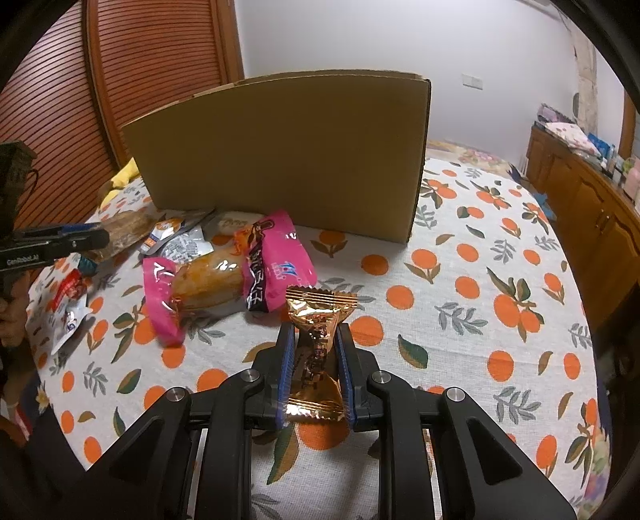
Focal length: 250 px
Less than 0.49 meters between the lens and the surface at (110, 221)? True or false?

true

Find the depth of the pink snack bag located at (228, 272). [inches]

Looks like 5 inches.

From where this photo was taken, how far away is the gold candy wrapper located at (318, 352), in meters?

Approximately 0.11 meters.

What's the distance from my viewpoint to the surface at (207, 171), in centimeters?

Its depth is about 19 centimeters.

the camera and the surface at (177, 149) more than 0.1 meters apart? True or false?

true

